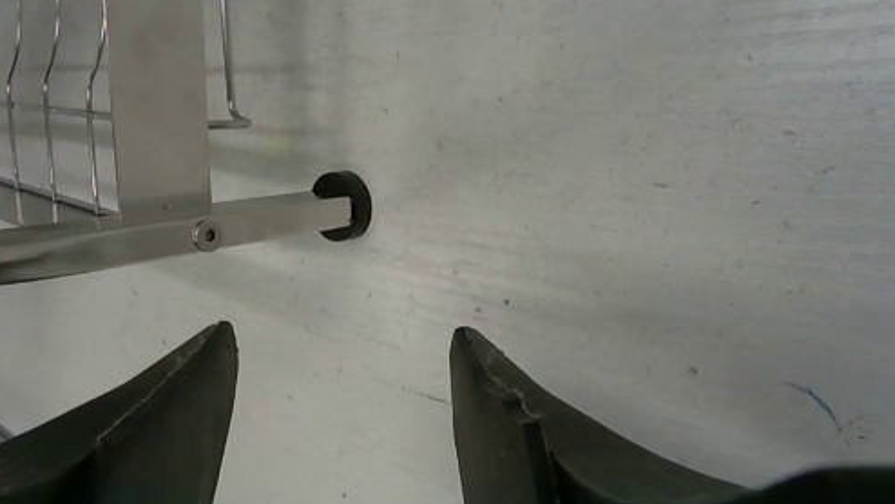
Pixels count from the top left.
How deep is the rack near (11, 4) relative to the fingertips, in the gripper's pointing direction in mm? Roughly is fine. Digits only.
292
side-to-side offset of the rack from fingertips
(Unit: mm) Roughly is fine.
205 left
